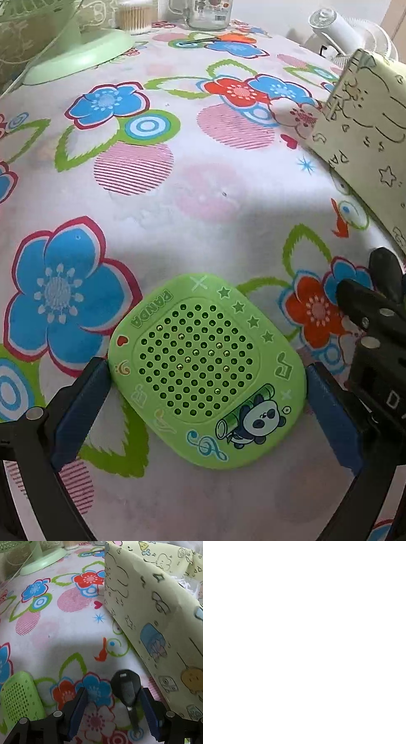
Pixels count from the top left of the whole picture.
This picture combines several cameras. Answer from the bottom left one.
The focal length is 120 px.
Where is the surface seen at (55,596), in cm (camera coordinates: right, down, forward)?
(-8.4, -8.4, 20.0)

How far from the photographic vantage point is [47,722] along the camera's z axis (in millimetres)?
63

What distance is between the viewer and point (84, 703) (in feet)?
0.33

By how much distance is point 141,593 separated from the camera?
74 mm

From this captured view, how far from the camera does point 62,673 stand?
0.13 m

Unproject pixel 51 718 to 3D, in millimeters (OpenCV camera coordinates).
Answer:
(-37, 50, 67)

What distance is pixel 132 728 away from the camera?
98 millimetres

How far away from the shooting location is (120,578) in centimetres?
9.0

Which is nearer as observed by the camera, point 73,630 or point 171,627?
point 171,627

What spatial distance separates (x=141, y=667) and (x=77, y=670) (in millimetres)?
73

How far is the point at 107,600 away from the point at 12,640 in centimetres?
16.5

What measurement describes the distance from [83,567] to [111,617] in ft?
0.58

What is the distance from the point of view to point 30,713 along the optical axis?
9.9 cm

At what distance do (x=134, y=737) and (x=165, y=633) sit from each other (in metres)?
0.11

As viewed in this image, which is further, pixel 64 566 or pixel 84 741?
pixel 64 566

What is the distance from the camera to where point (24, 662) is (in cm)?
14.3

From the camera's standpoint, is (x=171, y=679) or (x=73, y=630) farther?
(x=73, y=630)
